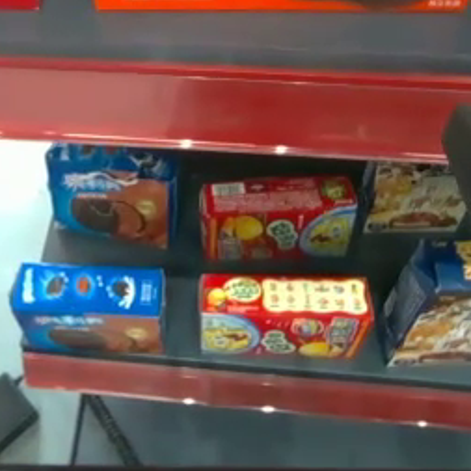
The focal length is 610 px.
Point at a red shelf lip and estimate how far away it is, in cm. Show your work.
Location: (309, 108)
Edge pixels: (283, 154), (288, 68)
Apparent span = sqrt((288 - 283)^2 + (154 - 68)^2) = 86 px
Real span ≈ 3.7 cm
Distance = focal length * real span / apparent span = 610 * 3.7 / 86 = 26.2 cm
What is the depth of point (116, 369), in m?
0.519
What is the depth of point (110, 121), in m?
0.256
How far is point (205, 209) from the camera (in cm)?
54.2
